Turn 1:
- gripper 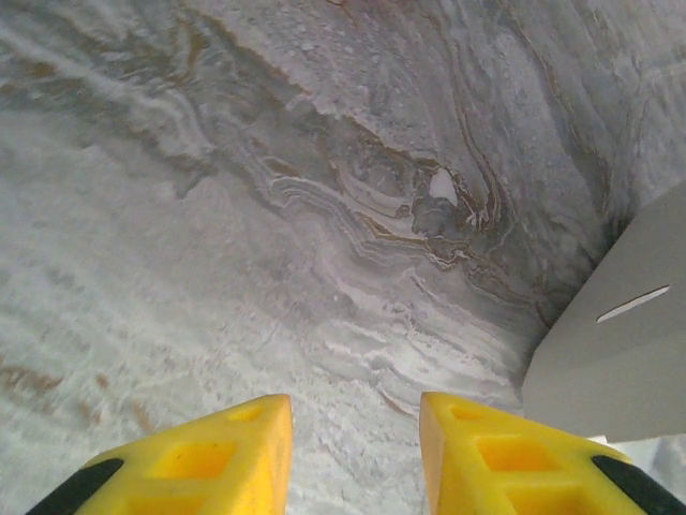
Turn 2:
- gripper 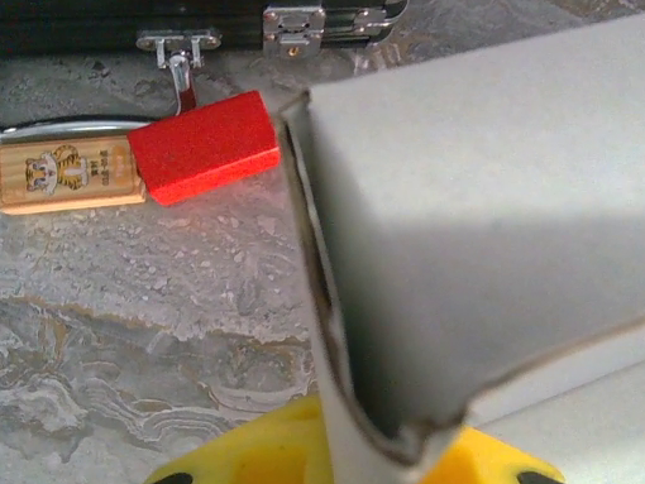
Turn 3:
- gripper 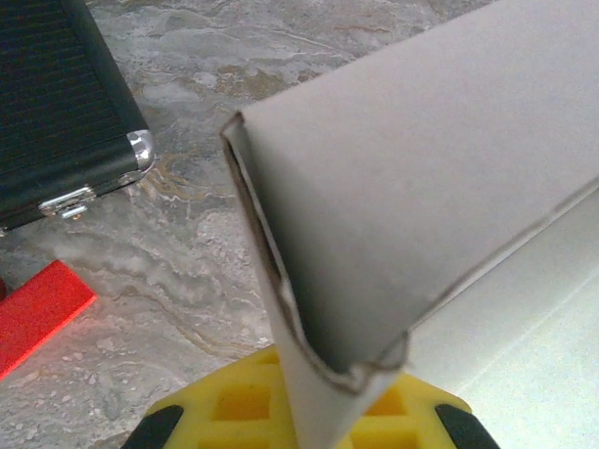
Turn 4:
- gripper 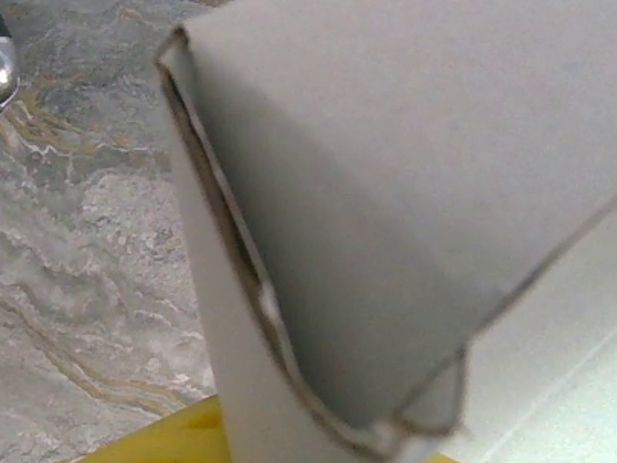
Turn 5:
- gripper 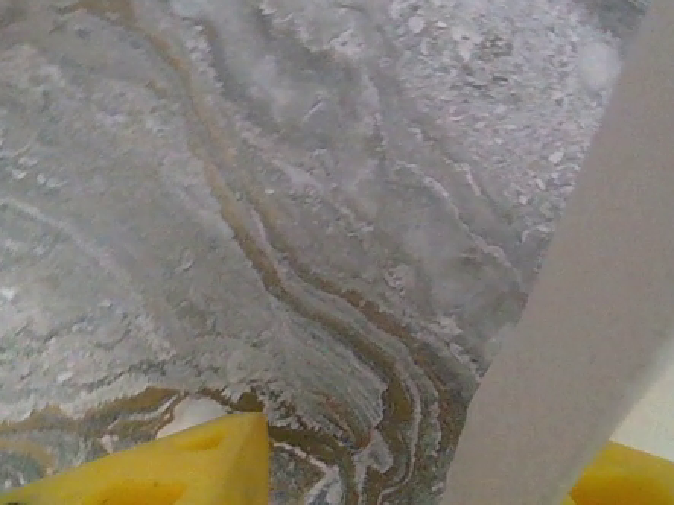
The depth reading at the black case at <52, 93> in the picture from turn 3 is 187mm.
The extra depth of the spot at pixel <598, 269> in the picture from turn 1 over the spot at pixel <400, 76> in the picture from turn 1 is 92mm.
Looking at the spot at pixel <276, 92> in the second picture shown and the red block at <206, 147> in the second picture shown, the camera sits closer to the red block at <206, 147> in the second picture shown.
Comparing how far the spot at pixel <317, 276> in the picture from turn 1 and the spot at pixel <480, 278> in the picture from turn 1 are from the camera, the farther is the spot at pixel <480, 278> in the picture from turn 1.
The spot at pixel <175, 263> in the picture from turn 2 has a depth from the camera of 239mm.
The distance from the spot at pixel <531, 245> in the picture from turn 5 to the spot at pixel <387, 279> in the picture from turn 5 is 36mm.
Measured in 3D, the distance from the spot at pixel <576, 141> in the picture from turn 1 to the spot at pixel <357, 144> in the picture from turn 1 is 212mm.
